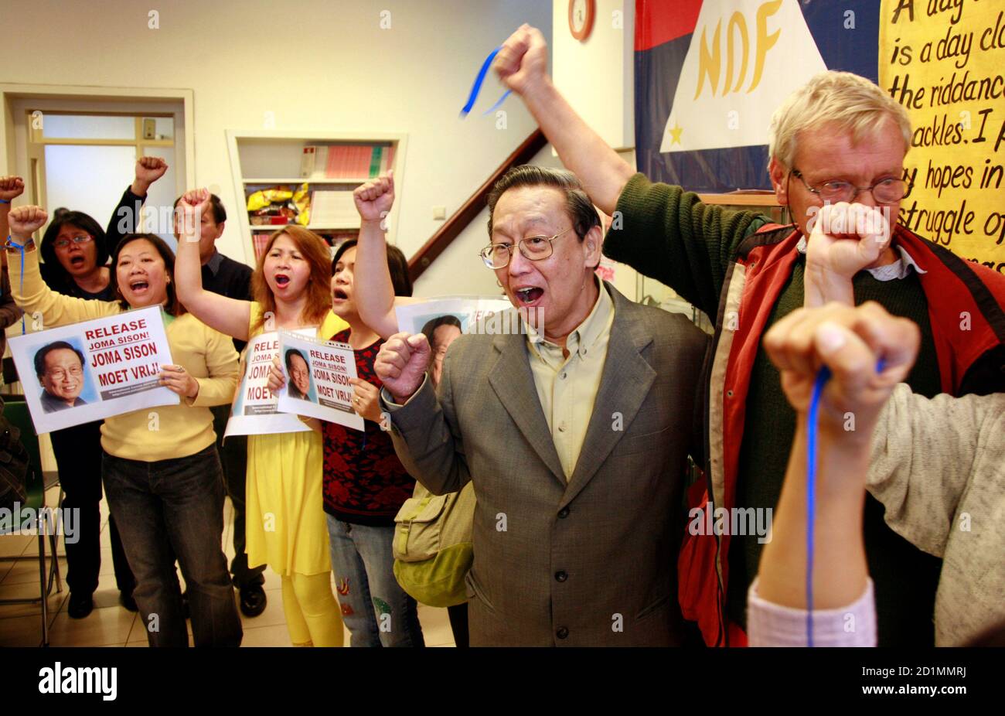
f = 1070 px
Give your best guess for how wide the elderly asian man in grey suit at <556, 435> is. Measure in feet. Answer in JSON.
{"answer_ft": 1.7}
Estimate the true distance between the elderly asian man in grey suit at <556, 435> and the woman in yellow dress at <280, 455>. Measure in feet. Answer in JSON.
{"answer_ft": 3.2}
